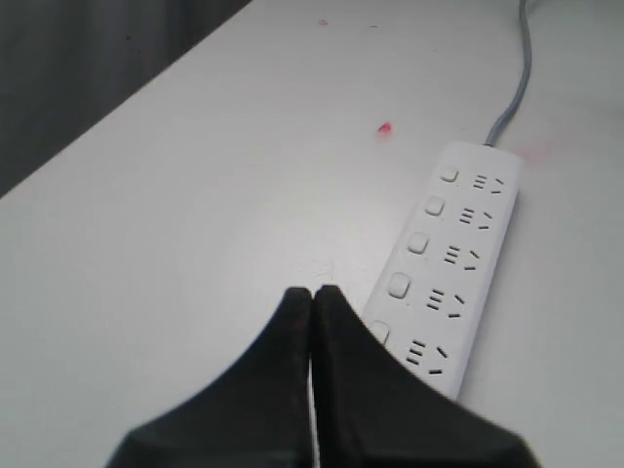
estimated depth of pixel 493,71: 569 mm
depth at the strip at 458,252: 348 mm
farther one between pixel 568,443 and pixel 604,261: Pixel 604,261
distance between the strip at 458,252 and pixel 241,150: 247 mm
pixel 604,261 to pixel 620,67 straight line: 305 mm
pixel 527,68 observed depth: 561 mm
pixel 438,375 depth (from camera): 285 mm
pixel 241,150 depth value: 492 mm
